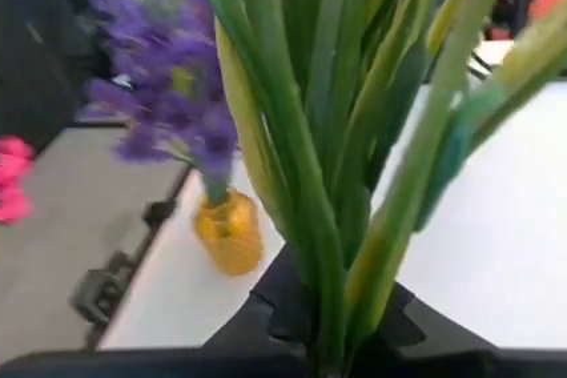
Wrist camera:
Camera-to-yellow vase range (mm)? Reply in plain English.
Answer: Somewhere near 466 millimetres.
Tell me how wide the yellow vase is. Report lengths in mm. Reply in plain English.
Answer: 66 millimetres
